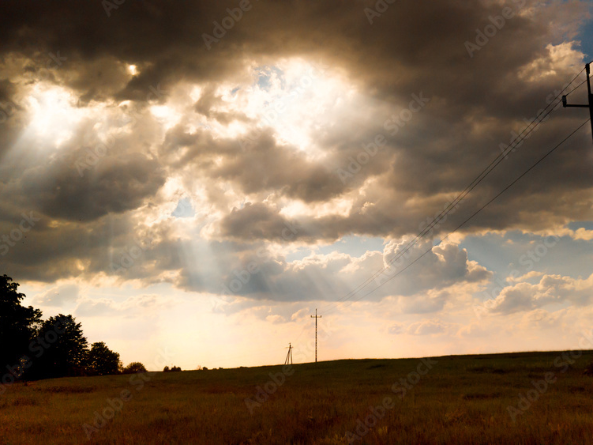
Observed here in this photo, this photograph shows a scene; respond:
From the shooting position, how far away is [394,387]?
19.8m

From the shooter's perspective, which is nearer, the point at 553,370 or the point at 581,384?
the point at 581,384

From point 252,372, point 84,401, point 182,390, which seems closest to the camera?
point 84,401

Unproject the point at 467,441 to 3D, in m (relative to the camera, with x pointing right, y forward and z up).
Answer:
(3.15, 7.52, -4.03)

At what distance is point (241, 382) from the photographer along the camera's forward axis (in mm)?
32409

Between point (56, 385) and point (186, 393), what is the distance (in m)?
20.1

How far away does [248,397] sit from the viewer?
18.7m

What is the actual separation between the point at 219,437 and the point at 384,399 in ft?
22.5

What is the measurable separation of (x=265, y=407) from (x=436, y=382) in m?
10.7

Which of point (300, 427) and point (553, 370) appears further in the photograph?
point (553, 370)

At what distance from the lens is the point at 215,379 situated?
40.1 m

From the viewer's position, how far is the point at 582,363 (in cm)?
2823

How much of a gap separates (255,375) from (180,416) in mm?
30866

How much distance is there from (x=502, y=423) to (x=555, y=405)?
3.67 metres

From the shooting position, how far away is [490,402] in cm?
1248

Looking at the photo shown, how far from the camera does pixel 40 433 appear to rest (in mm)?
12197

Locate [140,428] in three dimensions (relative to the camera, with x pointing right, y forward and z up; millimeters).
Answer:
(-4199, 11836, -5628)

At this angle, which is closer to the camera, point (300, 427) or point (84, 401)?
point (300, 427)

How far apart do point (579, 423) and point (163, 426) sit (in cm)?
1041

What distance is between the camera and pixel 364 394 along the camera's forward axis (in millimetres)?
17091

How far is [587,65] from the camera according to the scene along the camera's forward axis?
2514 centimetres

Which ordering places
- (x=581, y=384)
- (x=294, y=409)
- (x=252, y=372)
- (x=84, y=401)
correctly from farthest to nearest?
1. (x=252, y=372)
2. (x=84, y=401)
3. (x=581, y=384)
4. (x=294, y=409)

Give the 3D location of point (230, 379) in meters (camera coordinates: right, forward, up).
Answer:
(-6.03, 40.08, -14.70)
